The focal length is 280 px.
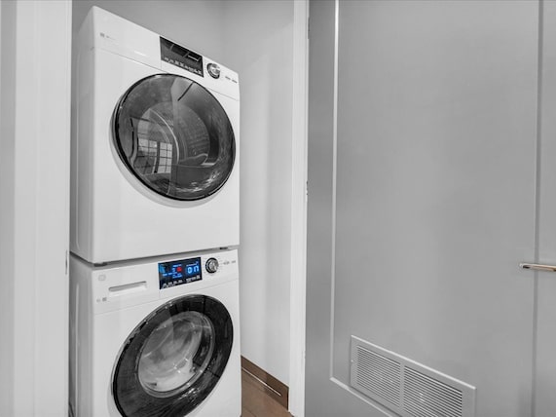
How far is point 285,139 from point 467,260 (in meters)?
1.03

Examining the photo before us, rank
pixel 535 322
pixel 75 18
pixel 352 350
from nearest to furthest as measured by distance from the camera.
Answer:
pixel 535 322
pixel 352 350
pixel 75 18

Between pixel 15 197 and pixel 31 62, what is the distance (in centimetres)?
42

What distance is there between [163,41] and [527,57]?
1258 millimetres

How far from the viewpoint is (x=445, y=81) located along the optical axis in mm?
938

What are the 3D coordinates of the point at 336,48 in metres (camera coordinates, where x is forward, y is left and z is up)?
(1.26, -0.26, 0.72)

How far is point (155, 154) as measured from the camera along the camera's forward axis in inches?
43.4

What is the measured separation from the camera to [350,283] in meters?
1.22

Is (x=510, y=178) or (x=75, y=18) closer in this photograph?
(x=510, y=178)

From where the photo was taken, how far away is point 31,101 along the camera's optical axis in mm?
898

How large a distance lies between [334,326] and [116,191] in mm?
1067

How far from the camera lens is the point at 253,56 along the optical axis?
1.79 metres

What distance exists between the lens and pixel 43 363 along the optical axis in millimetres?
926

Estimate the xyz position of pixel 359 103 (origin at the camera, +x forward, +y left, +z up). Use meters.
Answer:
(1.18, -0.34, 0.44)

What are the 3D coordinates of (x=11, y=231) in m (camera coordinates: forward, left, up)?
(0.88, 0.82, -0.07)

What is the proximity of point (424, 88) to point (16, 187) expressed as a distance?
1373 mm

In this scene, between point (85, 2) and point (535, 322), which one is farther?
point (85, 2)

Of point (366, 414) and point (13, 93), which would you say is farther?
point (366, 414)

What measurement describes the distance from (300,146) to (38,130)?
101 cm

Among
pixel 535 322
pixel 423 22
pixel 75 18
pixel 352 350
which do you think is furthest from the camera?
pixel 75 18

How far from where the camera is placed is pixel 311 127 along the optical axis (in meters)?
1.39

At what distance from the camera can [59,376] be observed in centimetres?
95

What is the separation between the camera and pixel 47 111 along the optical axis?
36.3 inches
